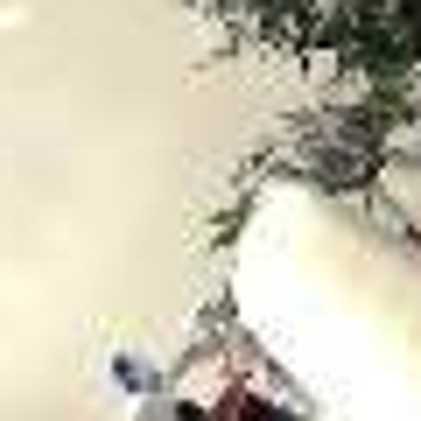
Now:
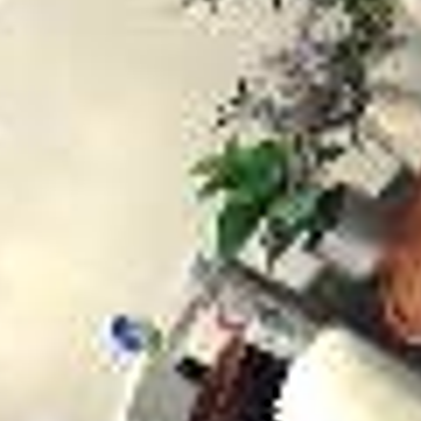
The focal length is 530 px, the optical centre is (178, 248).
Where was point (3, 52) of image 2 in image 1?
[20, 84]
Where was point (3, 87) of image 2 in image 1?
[18, 119]
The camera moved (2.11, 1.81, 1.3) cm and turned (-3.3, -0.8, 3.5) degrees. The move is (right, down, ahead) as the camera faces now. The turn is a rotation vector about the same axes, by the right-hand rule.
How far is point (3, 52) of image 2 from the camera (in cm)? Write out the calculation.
Same point in image 1: (20, 84)
Lens distortion: too large to triangulate
Depth by eye ≈ 88.9 cm
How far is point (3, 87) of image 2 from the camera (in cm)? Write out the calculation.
Same point in image 1: (18, 119)
Lens distortion: too large to triangulate
Depth by eye ≈ 93.4 cm
